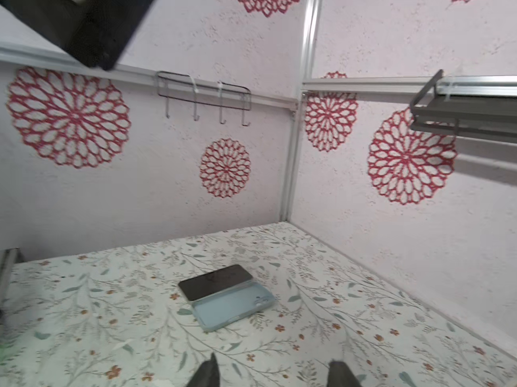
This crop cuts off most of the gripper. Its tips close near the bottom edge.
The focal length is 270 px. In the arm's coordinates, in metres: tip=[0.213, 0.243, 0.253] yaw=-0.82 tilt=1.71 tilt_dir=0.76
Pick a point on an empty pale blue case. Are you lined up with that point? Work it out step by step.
Empty pale blue case: at (229, 306)
Spot straight below the gripper: below the image
Gap right in the image ≈ -0.063 m
Gap up in the image ≈ 0.354 m
Image right, in the arm's axes = (cos(yaw), sin(yaw)) = (cos(-0.82), sin(-0.82)) = (0.682, -0.731)
Image up, in the arm's axes = (-sin(yaw), cos(yaw)) = (0.731, 0.682)
Move = gap right × image right + gap up × image up = -0.063 × (0.682, -0.731) + 0.354 × (0.731, 0.682) = (0.216, 0.287) m
Goal = tip + move = (0.213, 0.243) + (0.216, 0.287) = (0.429, 0.530) m
Distance to move = √(0.216² + 0.287²) = 0.359 m
Lined up (within 0.02 m)? 0.359 ≥ 0.02, so no
